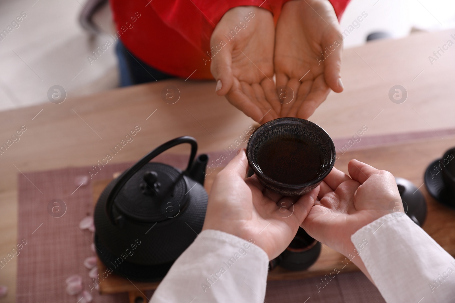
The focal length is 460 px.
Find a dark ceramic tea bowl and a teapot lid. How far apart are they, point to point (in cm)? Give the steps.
Dark ceramic tea bowl: pixel (290, 161), depth ≈ 51.3 cm
Teapot lid: pixel (153, 194), depth ≈ 55.1 cm
Difference across the image ≈ 16.6 cm
Depth difference = 55.1 - 51.3 = 3.8 cm
Straight-line distance = sqrt(difference across the image^2 + depth difference^2) = sqrt(16.6^2 + 3.8^2) = 17.0 cm
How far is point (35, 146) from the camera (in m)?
0.750
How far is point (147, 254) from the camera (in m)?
0.558
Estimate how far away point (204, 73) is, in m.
0.783
